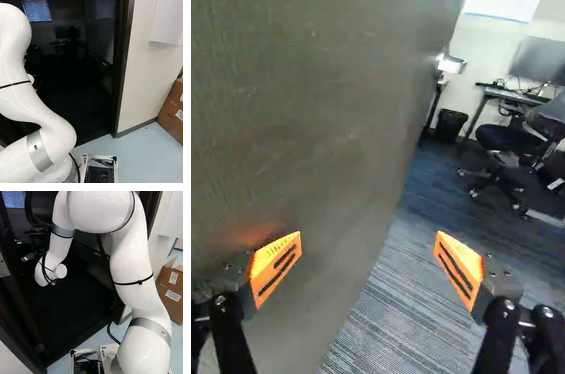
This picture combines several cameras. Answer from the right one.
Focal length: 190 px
Out of pixel (506, 252) and the striped carpet @ (393, 331), the one further from the camera is pixel (506, 252).
Looking through the camera, the screen @ (544, 62) is about 2.08 metres away.
The depth of the wheeled chair @ (502, 139) is 1.62 metres.
Of the small black bin @ (449, 125) and pixel (411, 362), nearest the camera position is pixel (411, 362).
The distance between the lens and pixel (479, 42) is 2.29 metres.
Measured from the camera, pixel (428, 166) is 2.14 metres away.
In this image, the depth of pixel (549, 189) is roughly 2.14 metres.
